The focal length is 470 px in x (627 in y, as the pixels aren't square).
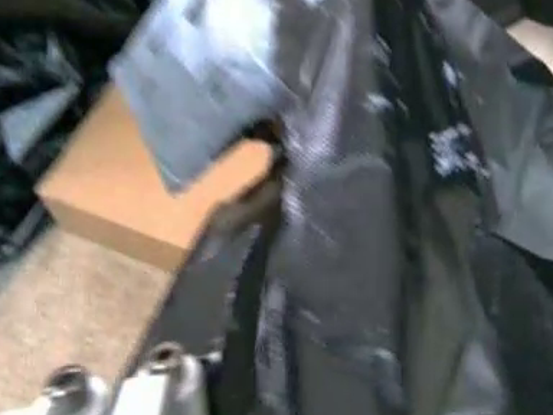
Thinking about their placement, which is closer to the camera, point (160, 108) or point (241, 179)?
point (160, 108)

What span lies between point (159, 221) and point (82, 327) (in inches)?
5.40

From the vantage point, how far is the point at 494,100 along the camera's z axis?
0.491 ft

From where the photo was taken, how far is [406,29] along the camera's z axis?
0.486 ft

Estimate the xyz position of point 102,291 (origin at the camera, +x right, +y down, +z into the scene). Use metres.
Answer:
(-0.219, 0.081, 0.608)

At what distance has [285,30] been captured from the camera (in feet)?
0.515

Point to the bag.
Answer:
[409, 264]

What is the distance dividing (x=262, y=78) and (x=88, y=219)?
51.8cm

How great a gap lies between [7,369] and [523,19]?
24.15 inches

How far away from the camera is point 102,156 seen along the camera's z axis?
0.645m

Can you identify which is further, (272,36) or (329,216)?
(272,36)

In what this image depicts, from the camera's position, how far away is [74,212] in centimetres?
62.5

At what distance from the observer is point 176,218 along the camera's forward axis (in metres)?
0.572

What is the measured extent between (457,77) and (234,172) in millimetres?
455

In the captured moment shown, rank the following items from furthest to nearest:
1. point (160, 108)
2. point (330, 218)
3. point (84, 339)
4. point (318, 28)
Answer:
point (84, 339) > point (160, 108) > point (318, 28) > point (330, 218)

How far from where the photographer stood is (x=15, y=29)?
2.067 feet

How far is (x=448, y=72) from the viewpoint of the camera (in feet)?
0.489

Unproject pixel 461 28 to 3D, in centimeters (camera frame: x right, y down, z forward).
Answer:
(6.3, -4.5, 15.6)
